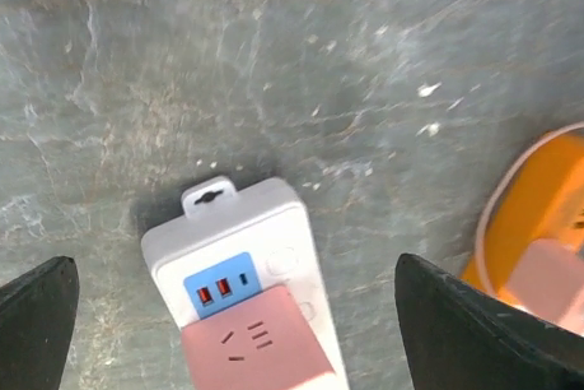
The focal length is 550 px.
Which way, rightward or leftward in the camera's view, must the white adapter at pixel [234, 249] be slid to knock into the orange USB hub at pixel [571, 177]?
rightward
If you push the orange USB hub toward the centre of the photo, on which side of it are you, left or right?
right
